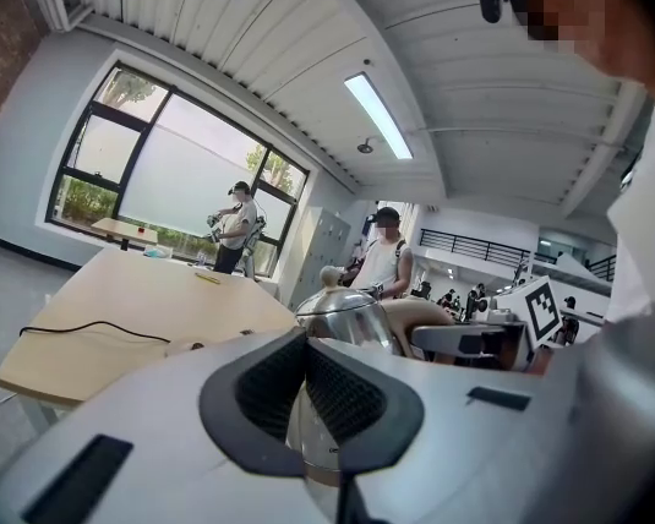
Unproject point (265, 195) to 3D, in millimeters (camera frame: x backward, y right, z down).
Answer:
(-2753, -998, -1082)

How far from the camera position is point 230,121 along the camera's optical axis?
1.98m

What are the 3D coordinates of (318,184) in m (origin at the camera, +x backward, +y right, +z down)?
(-3.163, -0.136, -1.405)

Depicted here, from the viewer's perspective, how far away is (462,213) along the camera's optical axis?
6425mm

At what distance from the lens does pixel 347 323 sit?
0.494 ft

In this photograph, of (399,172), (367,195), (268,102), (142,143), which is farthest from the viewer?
(367,195)

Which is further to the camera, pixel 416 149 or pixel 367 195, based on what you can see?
pixel 367 195

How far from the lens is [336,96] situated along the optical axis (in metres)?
1.61

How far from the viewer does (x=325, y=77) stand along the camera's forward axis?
137.6cm

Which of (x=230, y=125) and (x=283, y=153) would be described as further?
(x=283, y=153)

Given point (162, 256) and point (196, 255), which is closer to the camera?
point (162, 256)

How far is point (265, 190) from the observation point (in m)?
2.72

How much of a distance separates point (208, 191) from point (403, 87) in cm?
258.1

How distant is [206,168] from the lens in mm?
2011

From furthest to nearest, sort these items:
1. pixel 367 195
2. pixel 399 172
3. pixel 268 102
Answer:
1. pixel 367 195
2. pixel 399 172
3. pixel 268 102

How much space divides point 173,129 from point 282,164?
5.753ft

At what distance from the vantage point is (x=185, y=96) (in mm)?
1399

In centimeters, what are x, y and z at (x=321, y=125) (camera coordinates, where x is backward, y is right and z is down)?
(-221.4, -4.2, -191.5)

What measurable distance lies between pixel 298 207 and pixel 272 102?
175.5cm

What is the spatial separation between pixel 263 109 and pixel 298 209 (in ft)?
5.62

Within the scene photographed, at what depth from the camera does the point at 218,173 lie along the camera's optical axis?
216.0cm

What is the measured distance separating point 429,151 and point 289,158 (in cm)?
216.0

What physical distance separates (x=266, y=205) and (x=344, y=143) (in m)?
1.58
